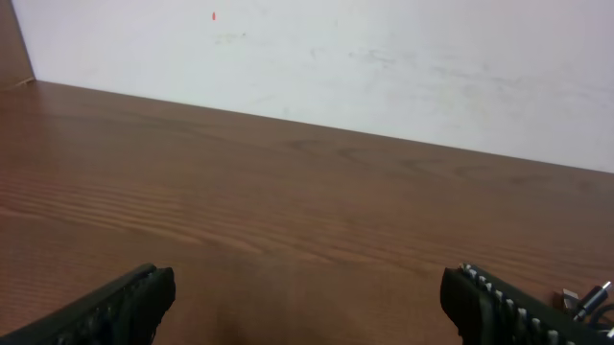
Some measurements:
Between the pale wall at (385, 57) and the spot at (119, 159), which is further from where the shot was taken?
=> the pale wall at (385, 57)
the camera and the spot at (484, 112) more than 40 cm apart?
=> Yes
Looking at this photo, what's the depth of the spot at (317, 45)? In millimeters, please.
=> Approximately 540 mm.
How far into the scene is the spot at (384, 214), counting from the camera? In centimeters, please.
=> Its depth is about 40.4 cm.
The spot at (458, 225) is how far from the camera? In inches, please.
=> Depth: 16.1 in.
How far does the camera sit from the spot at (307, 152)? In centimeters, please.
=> Somewhere near 51.2 cm.
